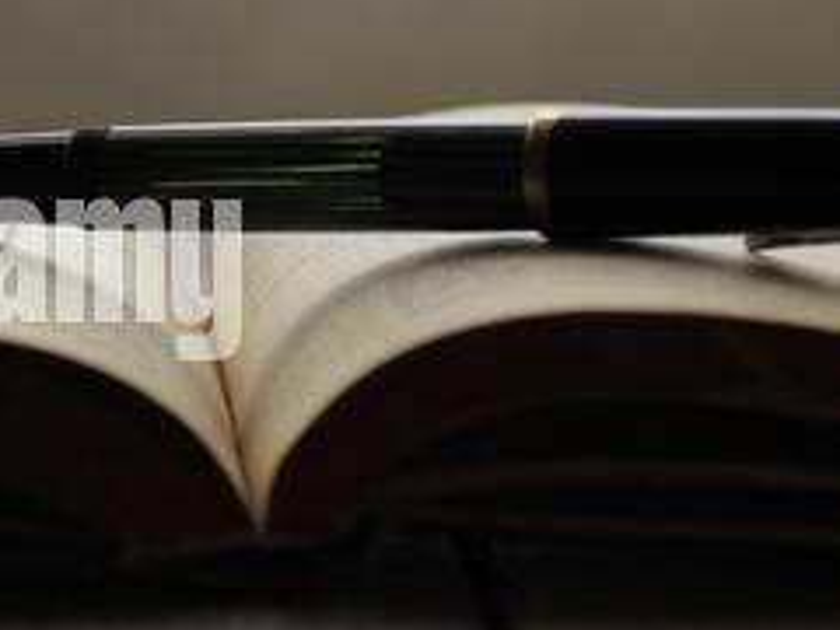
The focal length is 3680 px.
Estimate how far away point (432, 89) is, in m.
0.509
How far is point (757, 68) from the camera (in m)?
0.507
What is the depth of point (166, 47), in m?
0.506
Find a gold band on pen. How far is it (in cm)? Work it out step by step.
Location: (537, 166)
Endpoints: (537, 229), (540, 110)
Span in the image = sqrt((540 - 537)^2 + (229 - 110)^2) = 119 px
Real span: about 1.3 cm
Depth = focal length * real span / span in the image = 3680 * 1.3 / 119 = 40.2 cm
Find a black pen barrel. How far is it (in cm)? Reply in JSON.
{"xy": [271, 169], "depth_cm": 39.5}
